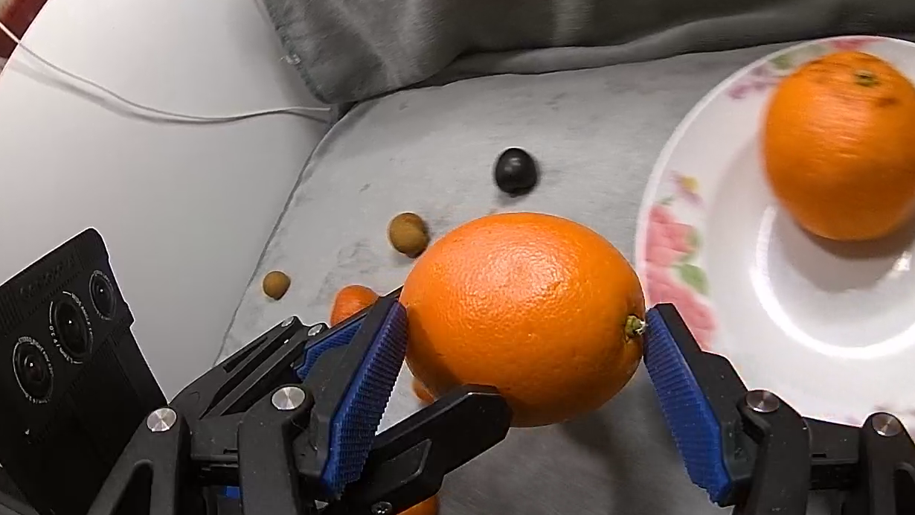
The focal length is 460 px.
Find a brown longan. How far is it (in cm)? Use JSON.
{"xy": [408, 234], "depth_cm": 29.7}
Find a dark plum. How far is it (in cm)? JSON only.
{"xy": [515, 170], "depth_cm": 26.8}
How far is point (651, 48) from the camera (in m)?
0.278
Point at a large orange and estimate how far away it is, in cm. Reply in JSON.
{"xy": [525, 318], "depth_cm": 10.6}
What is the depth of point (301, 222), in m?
0.439
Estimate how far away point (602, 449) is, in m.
0.166
